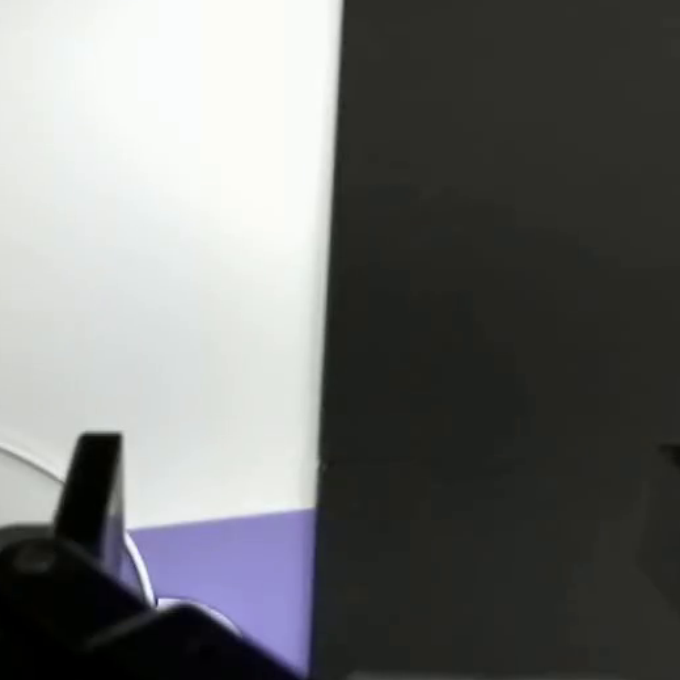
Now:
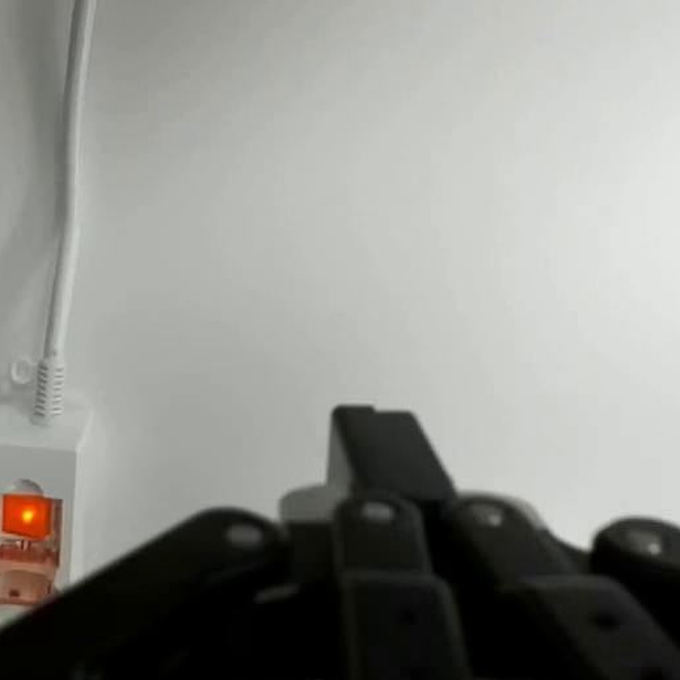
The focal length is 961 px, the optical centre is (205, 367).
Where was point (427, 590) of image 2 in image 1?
on the gripper
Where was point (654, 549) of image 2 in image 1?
on the gripper
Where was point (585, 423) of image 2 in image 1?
[86, 392]
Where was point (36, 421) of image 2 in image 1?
out of view
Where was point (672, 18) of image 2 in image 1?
[123, 145]
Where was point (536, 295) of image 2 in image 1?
[48, 307]
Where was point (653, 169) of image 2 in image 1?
[118, 236]
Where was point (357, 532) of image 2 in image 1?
on the gripper
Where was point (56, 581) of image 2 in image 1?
out of view
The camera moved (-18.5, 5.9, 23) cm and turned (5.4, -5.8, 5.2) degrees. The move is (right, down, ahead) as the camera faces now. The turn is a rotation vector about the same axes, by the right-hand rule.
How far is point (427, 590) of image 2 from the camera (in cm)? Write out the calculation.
Match in image 1: it moves with the camera, so can't triangulate
Depth by eye ≈ 10.3 cm
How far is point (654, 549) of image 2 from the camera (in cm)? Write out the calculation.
Match in image 1: it moves with the camera, so can't triangulate
Depth by eye ≈ 11.8 cm
